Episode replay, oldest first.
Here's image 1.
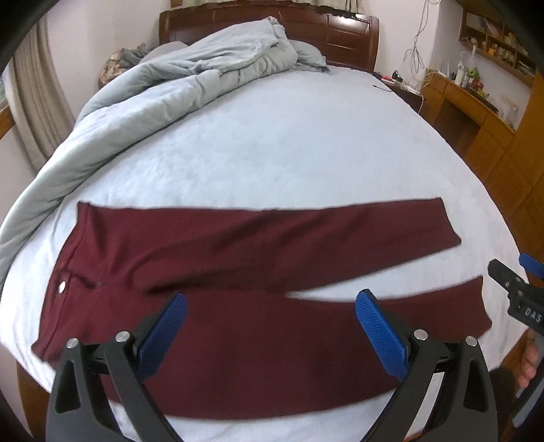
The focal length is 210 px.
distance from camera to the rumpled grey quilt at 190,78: 62.6 cm
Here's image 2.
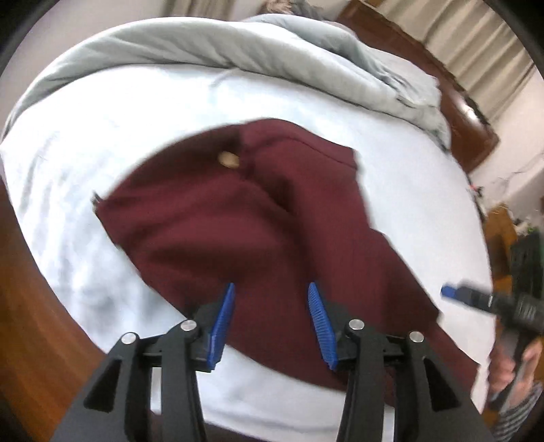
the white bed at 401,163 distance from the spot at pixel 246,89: 53.4 cm
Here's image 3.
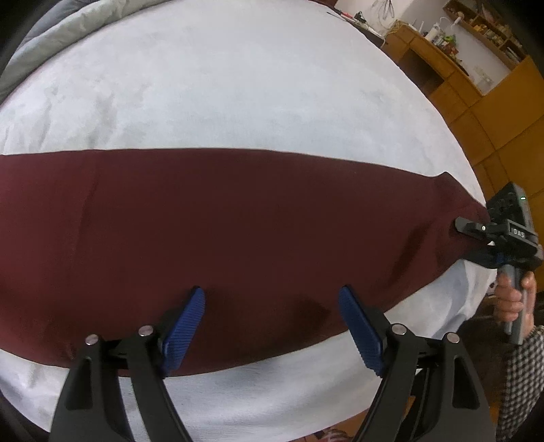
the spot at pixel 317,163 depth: 19.6 cm
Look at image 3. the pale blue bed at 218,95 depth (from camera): 21.5 cm
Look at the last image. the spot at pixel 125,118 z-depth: 16.7 cm
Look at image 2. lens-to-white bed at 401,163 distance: 57.5 cm
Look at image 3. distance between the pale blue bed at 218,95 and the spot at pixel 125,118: 11.6 cm
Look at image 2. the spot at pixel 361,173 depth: 40.0 cm
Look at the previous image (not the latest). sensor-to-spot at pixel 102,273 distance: 14.5 cm
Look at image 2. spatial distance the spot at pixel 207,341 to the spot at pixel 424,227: 58.0 cm
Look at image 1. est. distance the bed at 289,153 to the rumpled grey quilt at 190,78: 55.4 cm
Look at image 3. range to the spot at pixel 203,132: 18.8 cm
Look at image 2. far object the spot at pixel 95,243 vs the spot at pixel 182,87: The spot at pixel 182,87
